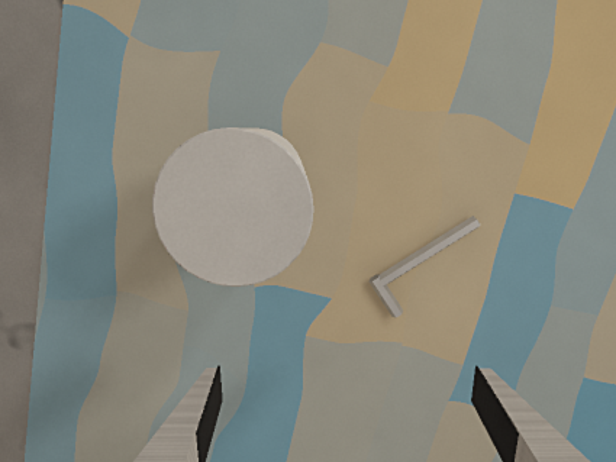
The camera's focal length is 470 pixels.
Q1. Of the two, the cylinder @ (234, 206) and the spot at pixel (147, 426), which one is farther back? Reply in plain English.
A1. The spot at pixel (147, 426) is the farther one.

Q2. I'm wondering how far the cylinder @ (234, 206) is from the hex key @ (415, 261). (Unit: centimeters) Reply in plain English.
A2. Roughly 10.4 cm in a straight line.

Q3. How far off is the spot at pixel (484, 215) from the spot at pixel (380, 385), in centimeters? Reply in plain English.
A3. Looks like 8.7 cm.

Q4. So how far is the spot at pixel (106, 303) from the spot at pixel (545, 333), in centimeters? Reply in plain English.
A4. About 19.0 cm apart.

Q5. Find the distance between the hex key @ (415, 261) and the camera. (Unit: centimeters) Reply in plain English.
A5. It's about 19.2 cm away.

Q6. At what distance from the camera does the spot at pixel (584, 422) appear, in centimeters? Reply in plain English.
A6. It's about 21.7 cm away.

